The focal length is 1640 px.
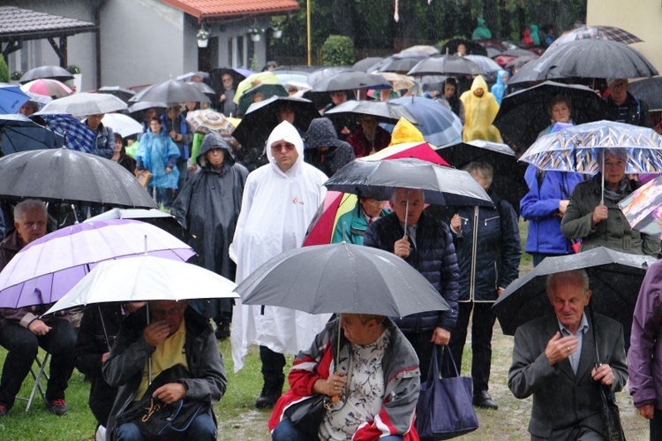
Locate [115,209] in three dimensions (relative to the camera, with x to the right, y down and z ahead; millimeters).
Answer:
(-1614, -86, 12265)

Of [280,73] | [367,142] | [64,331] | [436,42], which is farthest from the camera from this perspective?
[436,42]

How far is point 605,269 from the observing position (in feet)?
29.0

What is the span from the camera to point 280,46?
64.8m

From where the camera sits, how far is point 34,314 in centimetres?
1213

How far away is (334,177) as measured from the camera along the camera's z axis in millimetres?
10509

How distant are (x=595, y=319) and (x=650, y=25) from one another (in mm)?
13363

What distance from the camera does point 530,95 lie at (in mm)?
15578

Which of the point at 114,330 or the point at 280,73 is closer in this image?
the point at 114,330

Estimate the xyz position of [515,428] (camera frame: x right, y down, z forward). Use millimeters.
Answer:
(1352, 1517, 11993)

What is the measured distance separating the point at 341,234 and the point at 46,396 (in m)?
2.67

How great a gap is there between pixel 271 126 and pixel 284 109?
487 millimetres

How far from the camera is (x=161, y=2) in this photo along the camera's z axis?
154 ft

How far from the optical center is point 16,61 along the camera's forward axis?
44.9 meters

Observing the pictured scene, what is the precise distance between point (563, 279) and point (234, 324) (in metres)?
5.08

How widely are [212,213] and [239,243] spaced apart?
8.61ft

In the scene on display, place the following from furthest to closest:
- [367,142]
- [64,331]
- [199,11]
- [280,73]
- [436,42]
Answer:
[436,42] > [199,11] > [280,73] > [367,142] > [64,331]

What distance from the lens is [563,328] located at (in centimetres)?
853

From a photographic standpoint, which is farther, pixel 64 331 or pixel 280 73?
pixel 280 73

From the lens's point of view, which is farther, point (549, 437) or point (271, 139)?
point (271, 139)

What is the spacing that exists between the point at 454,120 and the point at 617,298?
43.5ft

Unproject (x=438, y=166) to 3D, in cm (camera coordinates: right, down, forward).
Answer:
(66, -33, 1007)

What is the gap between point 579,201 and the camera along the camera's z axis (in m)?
12.1
